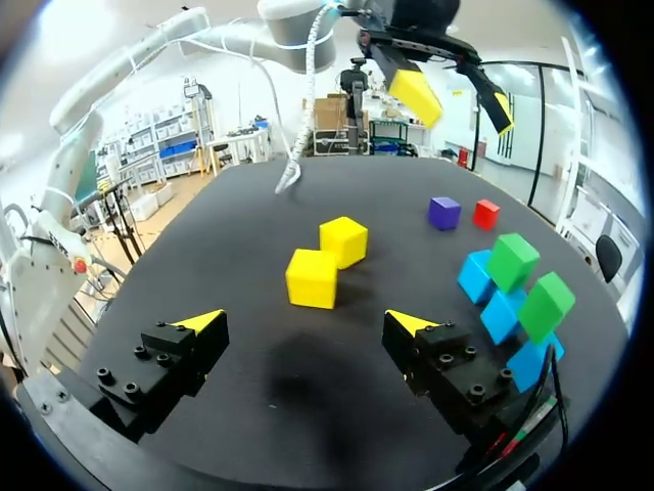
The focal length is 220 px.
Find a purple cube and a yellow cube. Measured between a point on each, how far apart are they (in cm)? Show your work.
Purple cube: pixel (444, 215), depth ~ 21.7 cm
Yellow cube: pixel (312, 273), depth ~ 13.7 cm
Difference in the image plane ~ 16.0 cm
Depth difference = 21.7 - 13.7 = 8.0 cm
Straight-line distance = sqrt(difference in the image plane**2 + depth difference**2) = sqrt(16.0**2 + 8.0**2) = 17.9 cm
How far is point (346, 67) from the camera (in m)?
3.193
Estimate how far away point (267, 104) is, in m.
3.465
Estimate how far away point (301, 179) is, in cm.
39.1
